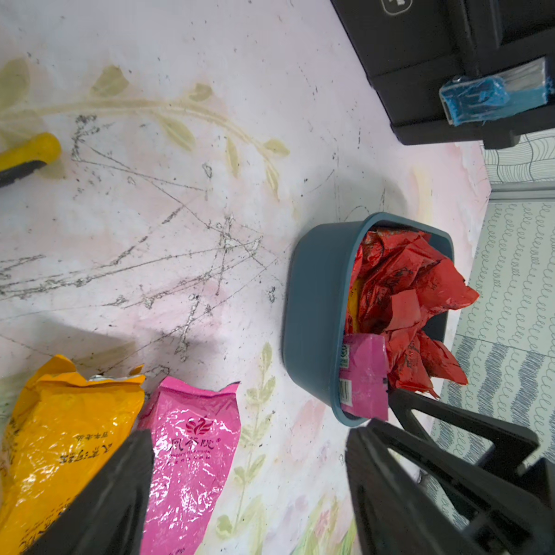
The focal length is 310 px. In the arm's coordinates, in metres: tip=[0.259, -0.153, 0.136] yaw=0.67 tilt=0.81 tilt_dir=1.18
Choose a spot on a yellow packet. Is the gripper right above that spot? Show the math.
Yellow packet: at (72, 421)
Where the gripper would land: (111, 346)
Offset right in the image ≈ -0.028 m
Offset up in the image ≈ -0.018 m
Image right, in the arm's axes = (cos(yaw), sin(yaw)) = (cos(0.67), sin(0.67)) = (0.784, 0.621)
Image up, in the arm's axes = (-sin(yaw), cos(yaw)) = (-0.621, 0.784)
Move = offset right · image right + offset up · image up = -0.028 · (0.784, 0.621) + (-0.018) · (-0.621, 0.784) = (-0.011, -0.032) m
Target = tip + move = (0.259, -0.153) + (-0.011, -0.032) = (0.248, -0.185) m
Length of the move = √((-0.011)² + (-0.032)²) = 0.034 m
Lined up (within 0.02 m)? 0.034 ≥ 0.02, so no
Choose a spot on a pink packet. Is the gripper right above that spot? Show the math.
Pink packet: at (365, 361)
Where the gripper would land: (111, 346)
Offset right in the image ≈ 0.144 m
Offset up in the image ≈ -0.023 m
Image right, in the arm's axes = (cos(yaw), sin(yaw)) = (cos(0.67), sin(0.67)) = (0.784, 0.621)
Image up, in the arm's axes = (-sin(yaw), cos(yaw)) = (-0.621, 0.784)
Move = offset right · image right + offset up · image up = 0.144 · (0.784, 0.621) + (-0.023) · (-0.621, 0.784) = (0.127, 0.071) m
Target = tip + move = (0.259, -0.153) + (0.127, 0.071) = (0.386, -0.082) m
Length of the move = √(0.127² + 0.071²) = 0.145 m
Lined up (within 0.02 m)? 0.145 ≥ 0.02, so no
